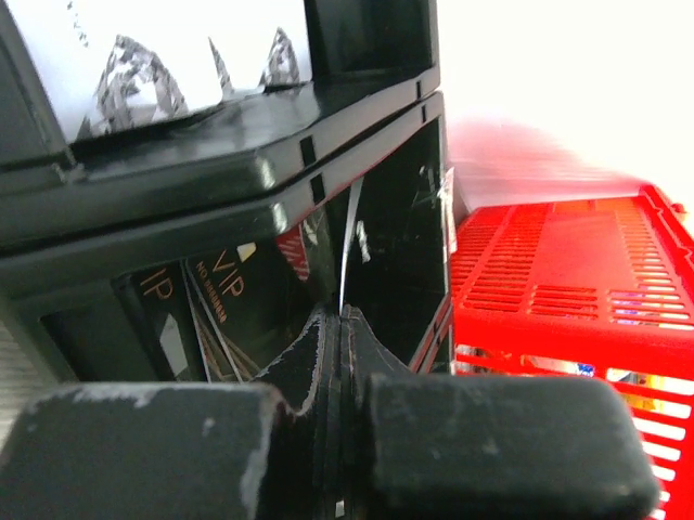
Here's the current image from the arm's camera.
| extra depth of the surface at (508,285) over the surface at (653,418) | 11 centimetres |
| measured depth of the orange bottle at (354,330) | No orange bottle visible |
